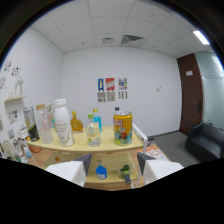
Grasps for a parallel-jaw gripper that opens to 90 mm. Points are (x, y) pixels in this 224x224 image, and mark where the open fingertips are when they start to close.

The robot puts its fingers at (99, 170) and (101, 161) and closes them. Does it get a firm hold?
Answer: Yes

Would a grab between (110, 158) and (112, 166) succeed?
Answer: No

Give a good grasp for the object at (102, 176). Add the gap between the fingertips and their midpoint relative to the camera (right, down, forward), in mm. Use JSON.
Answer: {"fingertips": [[91, 166], [108, 168]], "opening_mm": 63, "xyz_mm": [-45, 199, 268]}

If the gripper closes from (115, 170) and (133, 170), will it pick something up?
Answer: Yes

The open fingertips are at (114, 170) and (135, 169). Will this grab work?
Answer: Yes

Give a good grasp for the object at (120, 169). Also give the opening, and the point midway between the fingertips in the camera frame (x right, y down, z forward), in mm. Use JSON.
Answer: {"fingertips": [[115, 172], [132, 173]], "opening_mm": 70, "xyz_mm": [48, 240, 284]}

